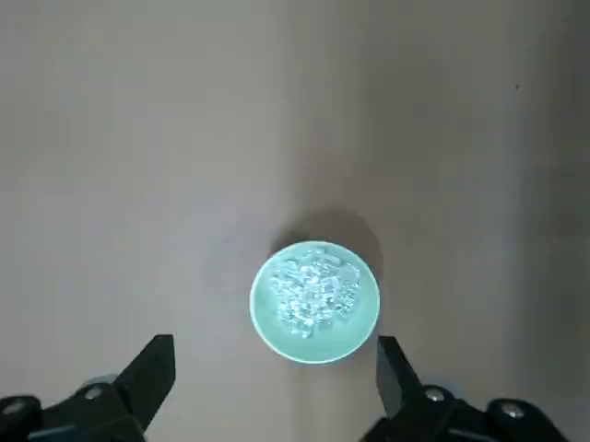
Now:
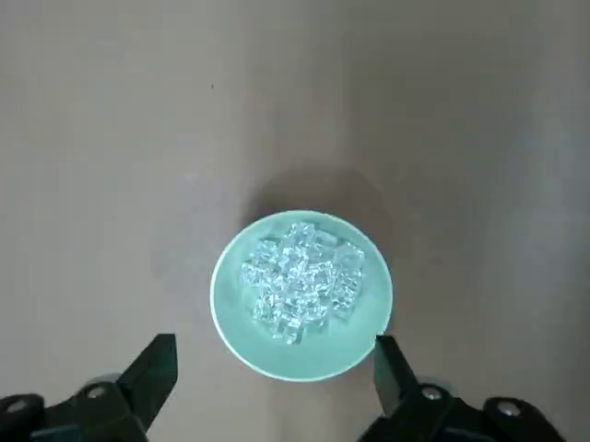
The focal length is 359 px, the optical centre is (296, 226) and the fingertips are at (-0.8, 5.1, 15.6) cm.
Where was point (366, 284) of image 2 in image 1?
[361, 293]
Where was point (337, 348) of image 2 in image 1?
[340, 340]
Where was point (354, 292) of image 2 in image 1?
[352, 299]
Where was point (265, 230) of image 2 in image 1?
[289, 254]
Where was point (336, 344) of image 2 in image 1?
[338, 337]
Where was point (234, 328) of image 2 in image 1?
[265, 324]
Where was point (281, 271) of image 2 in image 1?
[299, 283]
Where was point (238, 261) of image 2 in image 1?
[268, 275]
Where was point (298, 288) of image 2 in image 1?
[312, 296]
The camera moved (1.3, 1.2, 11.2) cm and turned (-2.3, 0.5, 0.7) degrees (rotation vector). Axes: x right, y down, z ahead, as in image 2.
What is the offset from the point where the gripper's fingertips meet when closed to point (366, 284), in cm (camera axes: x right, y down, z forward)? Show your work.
In image 1: (361, 293)
Lens distortion: small
Corrected for the turn = (361, 293) rotated by (2.3, -0.5, -0.7) degrees = (358, 277)
Parallax in x = 358 - 366 = -8 px, too small to triangulate
Depth by eye: about 28.1 cm
Right of the camera = (x - centre x) * depth / focal length = (366 - 296) * 28.1 / 359 = 5.5 cm
Down from the camera = (y - centre y) * depth / focal length = (284 - 226) * 28.1 / 359 = 4.5 cm
From the fingertips = (right, down, depth) - fingertips = (5.5, 4.5, 28.1) - (-0.8, 5.1, 15.6) = (6.3, -0.6, 12.5) cm
Between the fingers? no
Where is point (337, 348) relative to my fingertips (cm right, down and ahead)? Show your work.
In image 1: (340, 340)
Lens distortion: small
Corrected for the turn = (340, 340) rotated by (2.3, -0.5, -0.7) degrees = (338, 324)
Parallax in y = 324 - 348 = -24 px
Pixels from centre = 324 - 226 = 98 px
Depth = (focal length * move down - pixels from centre * move ahead) / parallax = (359 * 1.2 - 98 * 11.2) / (-24) = (430.8 - 1097.6) / (-24) = -666.8 / (-24) = 27.8 cm
Right of the camera = (x - centre x) * depth / focal length = (337 - 296) * 27.8 / 359 = 3.2 cm
Down from the camera = (y - centre y) * depth / focal length = (348 - 226) * 27.8 / 359 = 9.4 cm
From the fingertips = (right, down, depth) - fingertips = (3.2, 9.4, 27.8) - (-0.8, 5.1, 15.6) = (4.0, 4.3, 12.2) cm
Between the fingers? no
